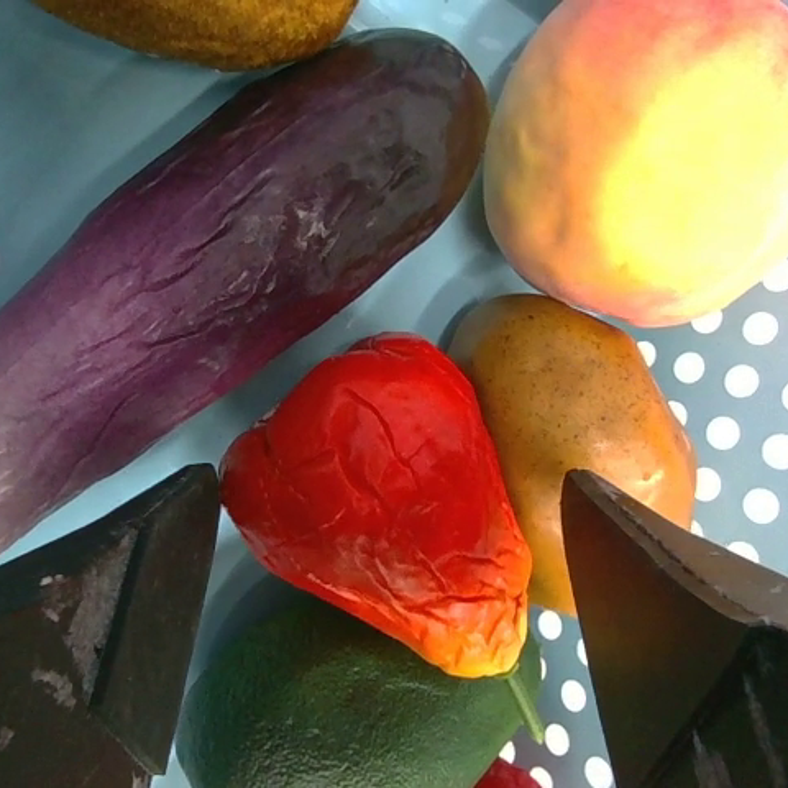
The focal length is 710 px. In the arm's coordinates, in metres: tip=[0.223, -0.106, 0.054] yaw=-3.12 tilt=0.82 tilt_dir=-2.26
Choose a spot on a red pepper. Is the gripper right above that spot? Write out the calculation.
Red pepper: at (365, 496)
Where the gripper would land: (384, 486)
Error right in the image ≈ -0.015 m
Error up in the image ≈ 0.006 m
Image right, in the arm's axes = (cos(yaw), sin(yaw)) = (cos(-3.12), sin(-3.12)) = (-1.000, -0.022)
Image up, in the arm's axes = (-sin(yaw), cos(yaw)) = (0.022, -1.000)
Move = error right * image right + error up * image up = -0.015 * (-1.000, -0.022) + 0.006 * (0.022, -1.000) = (0.015, -0.006) m
New position = tip + move = (0.223, -0.106) + (0.015, -0.006) = (0.238, -0.112) m
Distance to move = sqrt(0.015^2 + (-0.006)^2) = 0.016 m
Lined up (within 0.02 m)? 0.016 < 0.02, so yes
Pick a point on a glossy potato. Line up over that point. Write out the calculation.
Glossy potato: at (578, 414)
Where the gripper would land: (384, 486)
Error right in the image ≈ 0.041 m
Error up in the image ≈ 0.012 m
Image right, in the arm's axes = (cos(yaw), sin(yaw)) = (cos(-3.12), sin(-3.12)) = (-1.000, -0.022)
Image up, in the arm's axes = (-sin(yaw), cos(yaw)) = (0.022, -1.000)
Move = error right * image right + error up * image up = 0.041 * (-1.000, -0.022) + 0.012 * (0.022, -1.000) = (-0.041, -0.013) m
New position = tip + move = (0.223, -0.106) + (-0.041, -0.013) = (0.182, -0.119) m
Distance to move = sqrt((-0.041)^2 + (-0.013)^2) = 0.043 m
Lined up to begin with (within 0.02 m)? 0.043 >= 0.02, so no
